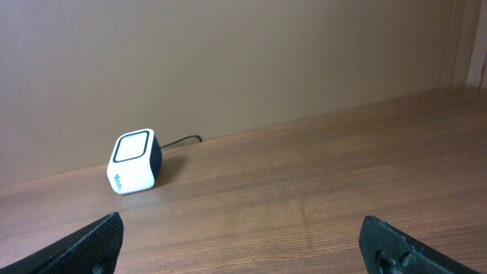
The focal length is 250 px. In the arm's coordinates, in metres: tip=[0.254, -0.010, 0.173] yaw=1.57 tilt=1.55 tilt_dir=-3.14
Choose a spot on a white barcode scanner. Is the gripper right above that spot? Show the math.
White barcode scanner: pixel (135, 160)
Spot straight below the gripper: below the image
Error right in the image ≈ -0.242 m
Error up in the image ≈ 0.345 m
Image right, in the arm's axes = (cos(yaw), sin(yaw)) = (cos(1.57), sin(1.57)) = (0.001, 1.000)
Image up, in the arm's axes = (-sin(yaw), cos(yaw)) = (-1.000, 0.001)
Move = error right × image right + error up × image up = -0.242 × (0.001, 1.000) + 0.345 × (-1.000, 0.001) = (-0.345, -0.242) m
New position = tip + move = (0.254, -0.010) + (-0.345, -0.242) = (-0.091, -0.252) m
Distance to move = √((-0.345)² + (-0.242)²) = 0.421 m
Lined up (within 0.02 m)? 0.421 ≥ 0.02, so no
